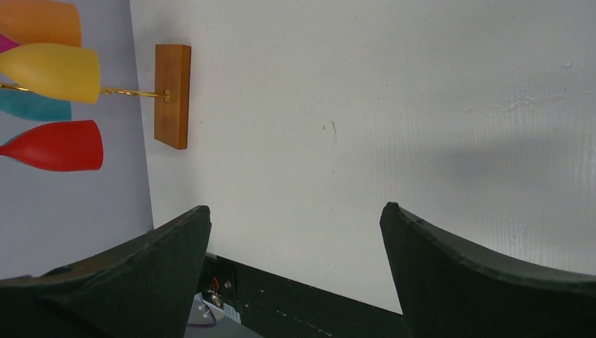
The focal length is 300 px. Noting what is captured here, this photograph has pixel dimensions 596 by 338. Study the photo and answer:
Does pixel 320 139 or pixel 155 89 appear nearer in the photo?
pixel 320 139

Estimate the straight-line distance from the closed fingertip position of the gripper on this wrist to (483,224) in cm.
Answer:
23.6

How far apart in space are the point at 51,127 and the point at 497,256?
58.0cm

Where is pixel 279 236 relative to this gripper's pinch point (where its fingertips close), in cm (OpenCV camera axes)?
(-3.0, 8.8, 34.4)

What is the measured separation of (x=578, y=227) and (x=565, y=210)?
0.016 meters

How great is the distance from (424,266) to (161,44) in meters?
0.711

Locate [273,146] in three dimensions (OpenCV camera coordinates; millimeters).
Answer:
(-40, -40, 480)

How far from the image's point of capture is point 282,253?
0.492m

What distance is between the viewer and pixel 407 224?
0.113 m

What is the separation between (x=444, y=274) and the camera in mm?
86

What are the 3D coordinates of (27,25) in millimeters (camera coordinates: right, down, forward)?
(-397, -213, 441)

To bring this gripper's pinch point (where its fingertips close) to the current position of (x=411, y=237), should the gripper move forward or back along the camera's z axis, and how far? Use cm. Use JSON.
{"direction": "back", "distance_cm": 4.0}

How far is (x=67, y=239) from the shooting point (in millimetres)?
722

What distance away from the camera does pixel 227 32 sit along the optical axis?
1.725 feet

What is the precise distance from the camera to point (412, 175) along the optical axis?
13.28 inches

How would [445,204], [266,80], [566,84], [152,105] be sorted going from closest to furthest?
1. [566,84]
2. [445,204]
3. [266,80]
4. [152,105]

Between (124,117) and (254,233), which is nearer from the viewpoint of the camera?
(254,233)

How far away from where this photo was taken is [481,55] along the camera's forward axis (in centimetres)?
28.2

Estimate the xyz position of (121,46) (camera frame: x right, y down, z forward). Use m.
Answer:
(-0.463, -0.325, 0.784)

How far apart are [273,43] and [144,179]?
592mm

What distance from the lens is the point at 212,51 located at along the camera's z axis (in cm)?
56.1

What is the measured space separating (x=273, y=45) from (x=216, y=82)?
0.159 meters

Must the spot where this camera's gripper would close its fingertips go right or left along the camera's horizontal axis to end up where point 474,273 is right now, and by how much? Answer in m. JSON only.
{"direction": "right", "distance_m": 0.043}

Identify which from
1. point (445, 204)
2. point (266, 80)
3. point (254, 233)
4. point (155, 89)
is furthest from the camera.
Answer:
point (155, 89)

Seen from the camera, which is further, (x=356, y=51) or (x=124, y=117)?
(x=124, y=117)

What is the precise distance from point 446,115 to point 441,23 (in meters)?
0.092

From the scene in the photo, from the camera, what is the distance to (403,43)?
32.9 cm
